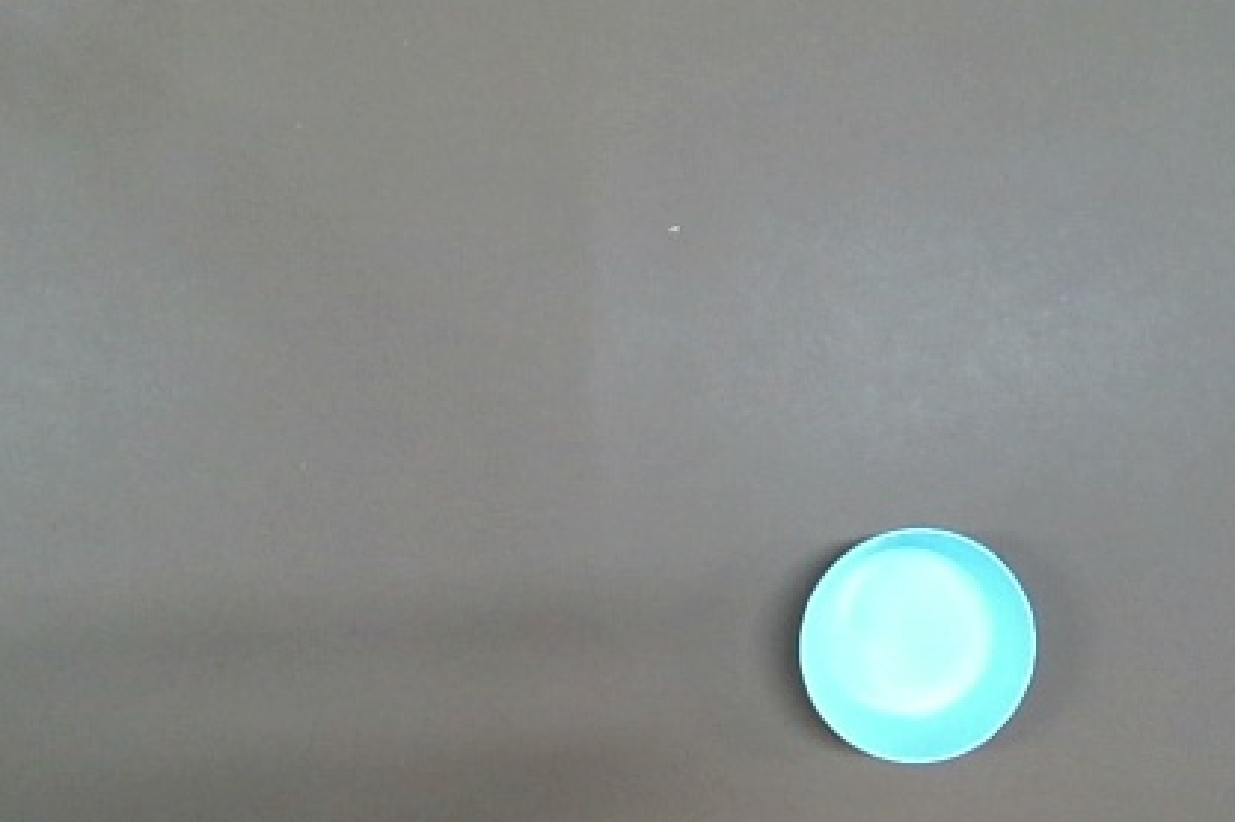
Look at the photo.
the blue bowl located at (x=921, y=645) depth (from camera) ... 613 millimeters.
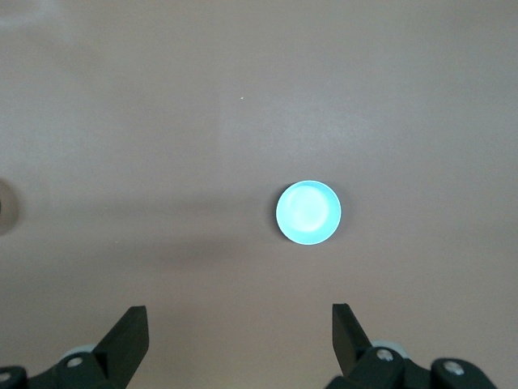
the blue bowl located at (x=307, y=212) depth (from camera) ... 611 millimeters.
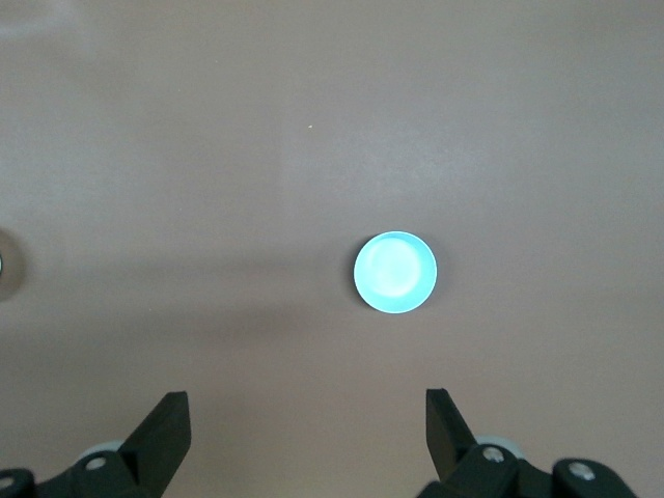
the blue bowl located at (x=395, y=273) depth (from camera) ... 613 millimeters.
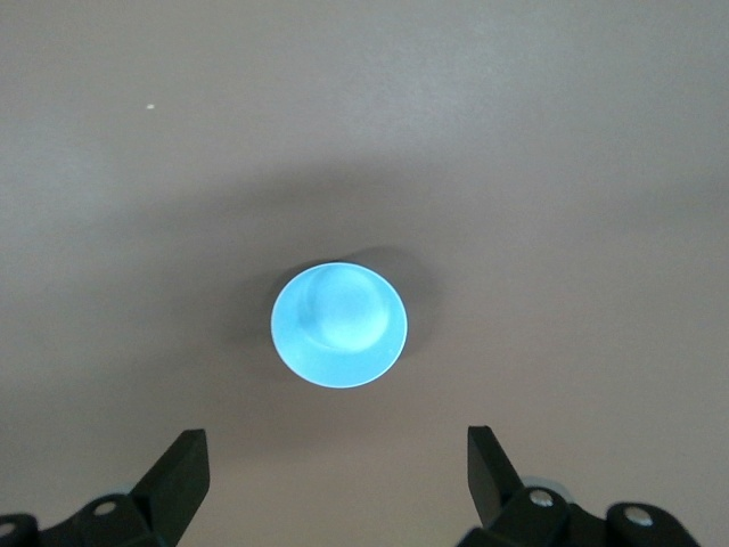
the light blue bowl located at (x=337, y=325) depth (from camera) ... 429 millimeters.
